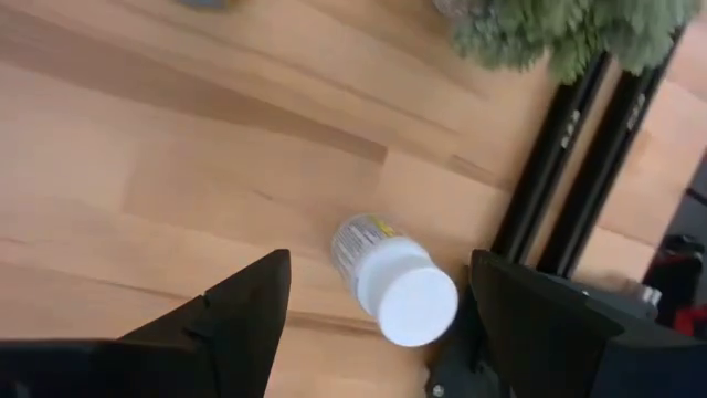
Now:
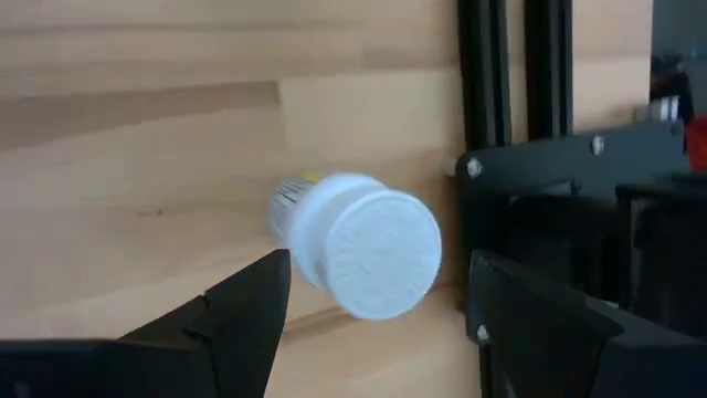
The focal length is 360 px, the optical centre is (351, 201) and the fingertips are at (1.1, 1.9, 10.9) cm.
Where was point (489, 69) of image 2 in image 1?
[533, 205]
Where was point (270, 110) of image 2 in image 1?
[373, 164]
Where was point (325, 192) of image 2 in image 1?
[395, 249]
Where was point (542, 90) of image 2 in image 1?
[563, 237]
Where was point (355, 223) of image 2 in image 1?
[411, 278]
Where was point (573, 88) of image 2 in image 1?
[586, 246]
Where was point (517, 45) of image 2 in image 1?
[560, 198]
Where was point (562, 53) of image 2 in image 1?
[589, 218]
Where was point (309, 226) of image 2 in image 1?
[379, 263]
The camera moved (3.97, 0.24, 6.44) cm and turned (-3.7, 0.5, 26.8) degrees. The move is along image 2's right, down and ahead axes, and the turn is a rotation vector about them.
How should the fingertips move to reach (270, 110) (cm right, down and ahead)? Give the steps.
In image 1: (373, 164)
Lens distortion: small
Without the rotation = (373, 164) rotated by (3.7, -0.5, -26.8) degrees = (346, 136)
Shift in x = 346 - 270 = 76 px
Pixels from centre = 346 - 351 = -5 px
Depth = (focal length * move right - pixels from centre * move ahead) / shift = (360 * 3.97 - (-5) * 6.44) / 76 = (1429.2 - (-32.2)) / 76 = 1461.4 / 76 = 19.2 cm
Right of the camera = (x - centre x) * depth / focal length = (270 - 351) * 19.2 / 360 = -4.3 cm
Down from the camera = (y - centre y) * depth / focal length = (110 - 201) * 19.2 / 360 = -4.9 cm
From the fingertips = (right, down, depth) - fingertips = (-4.3, -4.9, 19.2) - (1.1, 1.9, 10.9) = (-5.4, -6.8, 8.3) cm
Between the fingers? no
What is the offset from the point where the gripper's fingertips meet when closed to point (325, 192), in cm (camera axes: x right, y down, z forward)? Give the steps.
In image 1: (395, 249)
Lens distortion: small
Without the rotation = (395, 249) rotated by (3.7, -0.5, -26.8) degrees = (403, 202)
Shift in x = 403 - 325 = 78 px
Pixels from centre = 403 - 351 = 52 px
Depth = (focal length * move right - pixels from centre * move ahead) / shift = (360 * 3.97 - 52 * 6.44) / 78 = (1429.2 - 334.88) / 78 = 1094.32 / 78 = 14.0 cm
Right of the camera = (x - centre x) * depth / focal length = (325 - 351) * 14.0 / 360 = -1.0 cm
Down from the camera = (y - centre y) * depth / focal length = (192 - 201) * 14.0 / 360 = -0.3 cm
From the fingertips = (right, down, depth) - fingertips = (-1.0, -0.3, 14.0) - (1.1, 1.9, 10.9) = (-2.1, -2.2, 3.1) cm
Between the fingers? no
